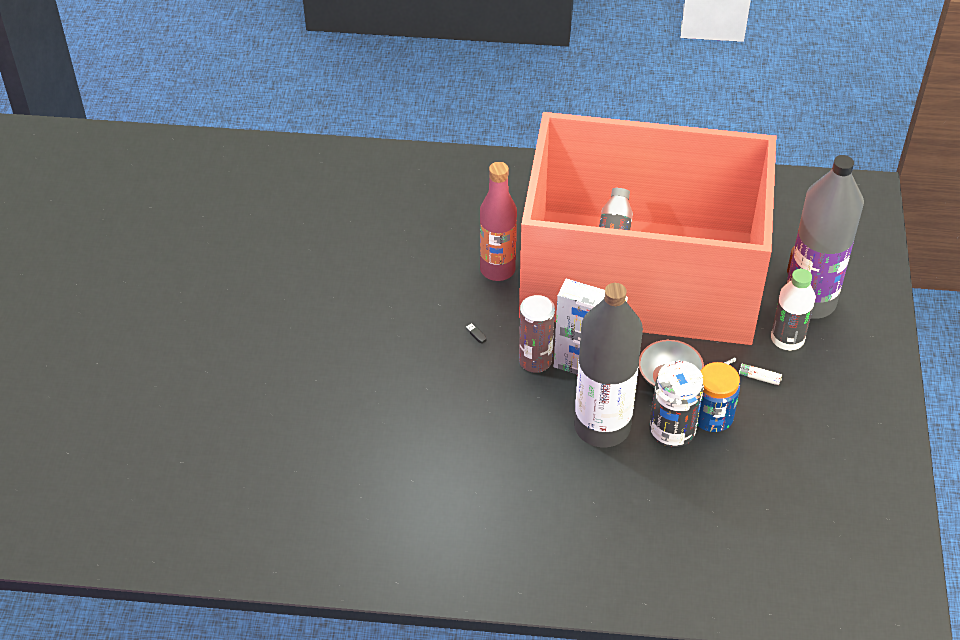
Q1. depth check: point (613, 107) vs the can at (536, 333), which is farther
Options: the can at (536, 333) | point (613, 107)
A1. point (613, 107)

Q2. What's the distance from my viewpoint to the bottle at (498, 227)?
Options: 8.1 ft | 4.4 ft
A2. 8.1 ft

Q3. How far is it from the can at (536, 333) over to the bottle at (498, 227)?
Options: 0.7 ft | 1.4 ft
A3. 0.7 ft

